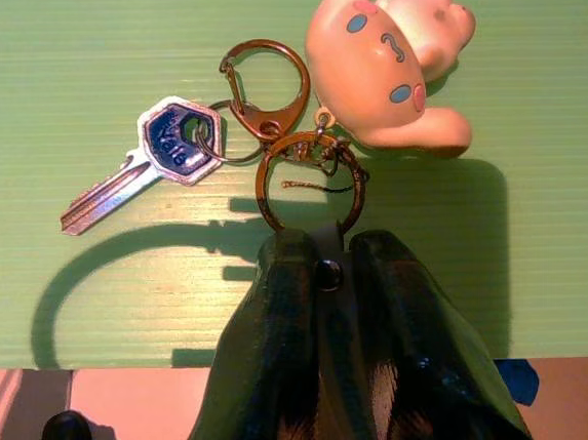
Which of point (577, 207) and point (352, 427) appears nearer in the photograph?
point (352, 427)

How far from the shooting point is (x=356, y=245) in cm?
9.2

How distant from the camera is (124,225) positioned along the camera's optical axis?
0.454 feet

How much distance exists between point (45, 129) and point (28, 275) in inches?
2.02

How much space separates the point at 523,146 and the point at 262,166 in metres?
0.09

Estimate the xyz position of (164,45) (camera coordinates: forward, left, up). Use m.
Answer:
(0.152, 0.047, 0.064)

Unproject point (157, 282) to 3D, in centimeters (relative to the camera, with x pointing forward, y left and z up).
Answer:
(13.4, 4.4, -2.0)

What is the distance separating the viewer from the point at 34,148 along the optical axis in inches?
5.76

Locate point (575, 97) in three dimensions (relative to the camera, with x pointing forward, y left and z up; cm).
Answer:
(14.5, -10.1, 4.4)

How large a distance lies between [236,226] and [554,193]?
0.11 m

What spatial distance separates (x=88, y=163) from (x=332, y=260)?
9.8 centimetres

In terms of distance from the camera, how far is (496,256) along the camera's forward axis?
5.29 inches

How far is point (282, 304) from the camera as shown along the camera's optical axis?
2.73 inches

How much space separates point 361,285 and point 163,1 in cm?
13.4

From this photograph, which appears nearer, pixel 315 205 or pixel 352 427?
pixel 352 427

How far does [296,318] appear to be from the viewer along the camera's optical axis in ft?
0.22

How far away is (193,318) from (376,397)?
0.07 meters

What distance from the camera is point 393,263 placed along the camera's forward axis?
78 millimetres

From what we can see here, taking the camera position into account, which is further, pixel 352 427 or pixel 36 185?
pixel 36 185

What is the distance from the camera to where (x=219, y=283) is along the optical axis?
0.13 metres

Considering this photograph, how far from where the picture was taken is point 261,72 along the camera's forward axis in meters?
0.15
